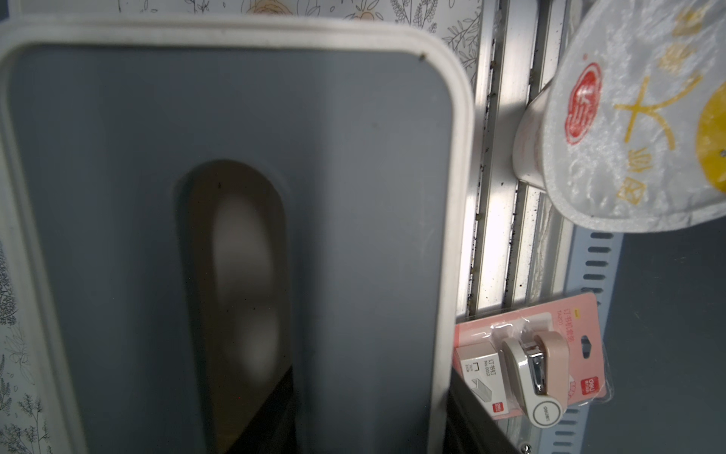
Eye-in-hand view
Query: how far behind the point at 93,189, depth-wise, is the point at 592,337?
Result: 5.9 inches
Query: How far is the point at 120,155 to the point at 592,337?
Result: 12.2 inches
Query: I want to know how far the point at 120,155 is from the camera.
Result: 2.4 inches
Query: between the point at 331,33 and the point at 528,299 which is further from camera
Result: The point at 528,299
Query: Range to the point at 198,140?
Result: 2.4 inches
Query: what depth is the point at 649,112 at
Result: 4.0 inches
